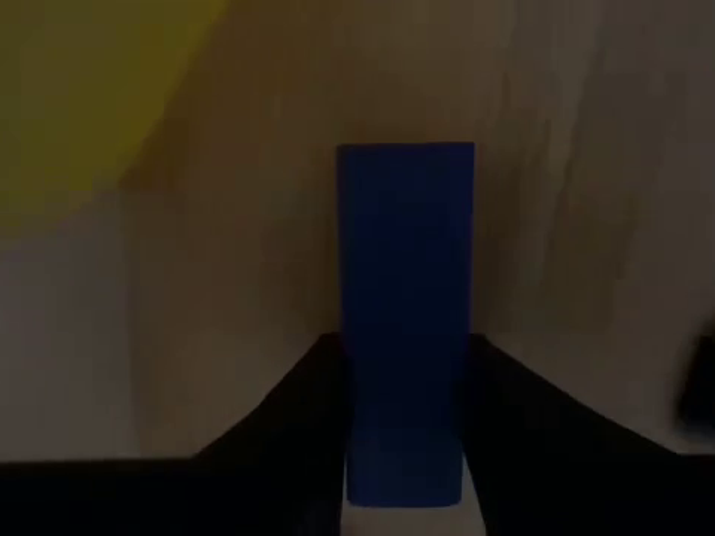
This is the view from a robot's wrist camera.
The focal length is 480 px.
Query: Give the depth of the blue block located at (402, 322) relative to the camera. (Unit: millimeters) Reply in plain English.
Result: Seen from the camera, the blue block located at (402, 322) lies at a depth of 91 mm.
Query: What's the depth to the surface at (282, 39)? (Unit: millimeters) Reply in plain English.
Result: The camera is separated from the surface at (282, 39) by 97 mm.
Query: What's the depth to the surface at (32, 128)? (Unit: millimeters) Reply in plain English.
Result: The photo places the surface at (32, 128) at a depth of 103 mm.
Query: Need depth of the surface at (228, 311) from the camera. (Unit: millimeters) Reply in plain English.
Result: The photo places the surface at (228, 311) at a depth of 114 mm.
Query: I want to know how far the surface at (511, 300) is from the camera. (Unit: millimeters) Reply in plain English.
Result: The depth of the surface at (511, 300) is 111 mm.
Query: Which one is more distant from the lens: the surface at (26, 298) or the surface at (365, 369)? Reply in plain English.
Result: When the surface at (26, 298) and the surface at (365, 369) are compared by camera distance, the farther is the surface at (26, 298).
